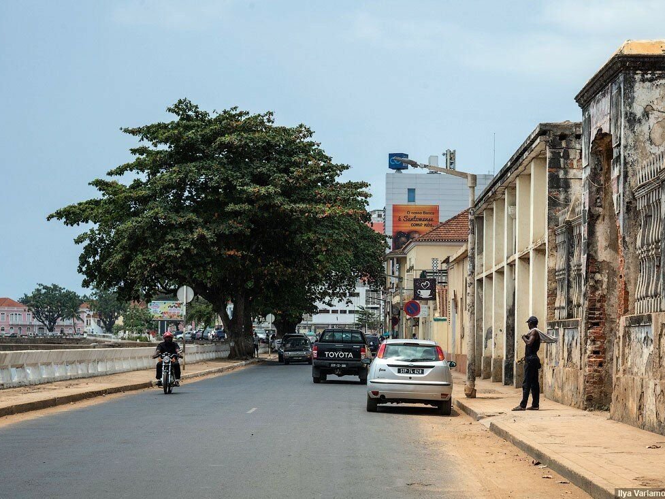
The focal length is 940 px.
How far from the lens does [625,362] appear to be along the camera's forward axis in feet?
52.1

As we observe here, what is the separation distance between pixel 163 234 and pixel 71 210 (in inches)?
276

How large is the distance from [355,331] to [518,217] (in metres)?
7.37

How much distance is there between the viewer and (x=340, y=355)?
99.0 feet

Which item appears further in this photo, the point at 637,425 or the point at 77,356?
the point at 77,356

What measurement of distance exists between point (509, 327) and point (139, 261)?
21110mm

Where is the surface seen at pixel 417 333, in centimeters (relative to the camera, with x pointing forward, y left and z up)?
(7197, -652, -647)

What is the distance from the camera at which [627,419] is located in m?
15.5

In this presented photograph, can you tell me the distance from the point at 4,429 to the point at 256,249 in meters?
33.8

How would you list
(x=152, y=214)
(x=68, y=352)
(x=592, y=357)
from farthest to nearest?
(x=152, y=214) > (x=68, y=352) > (x=592, y=357)

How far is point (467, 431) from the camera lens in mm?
15943

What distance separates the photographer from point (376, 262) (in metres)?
71.5

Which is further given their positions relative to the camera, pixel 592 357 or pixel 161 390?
pixel 161 390

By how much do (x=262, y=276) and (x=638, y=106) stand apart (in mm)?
32454

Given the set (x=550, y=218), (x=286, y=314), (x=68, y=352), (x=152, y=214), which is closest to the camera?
(x=550, y=218)

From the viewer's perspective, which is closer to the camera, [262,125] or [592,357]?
[592,357]

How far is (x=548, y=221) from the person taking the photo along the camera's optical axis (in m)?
23.4

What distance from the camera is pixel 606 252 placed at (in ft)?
62.8

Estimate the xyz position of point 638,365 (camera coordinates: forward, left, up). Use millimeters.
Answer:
(15159, -4950, -1875)

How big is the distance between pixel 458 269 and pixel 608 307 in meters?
25.8

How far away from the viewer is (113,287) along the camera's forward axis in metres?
51.6

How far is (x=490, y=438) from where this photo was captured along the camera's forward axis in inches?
583

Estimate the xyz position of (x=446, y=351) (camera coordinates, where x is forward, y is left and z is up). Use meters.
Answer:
(53.09, -6.43, -5.77)
